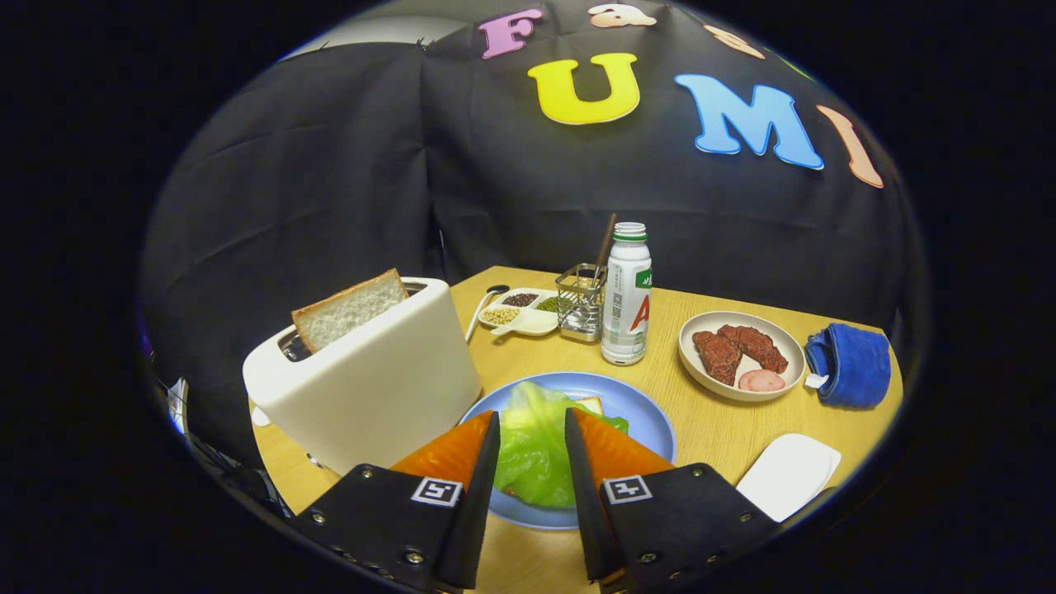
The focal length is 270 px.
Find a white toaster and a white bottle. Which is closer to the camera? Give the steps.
White toaster: at (363, 392), depth: about 15.3 cm
White bottle: at (625, 297), depth: about 30.5 cm
Compare the depths: 15.3 < 30.5
Closer: white toaster
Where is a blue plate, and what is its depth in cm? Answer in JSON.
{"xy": [648, 417], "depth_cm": 22.4}
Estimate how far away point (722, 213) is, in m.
0.456
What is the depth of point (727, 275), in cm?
50.9
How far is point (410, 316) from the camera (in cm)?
19.7
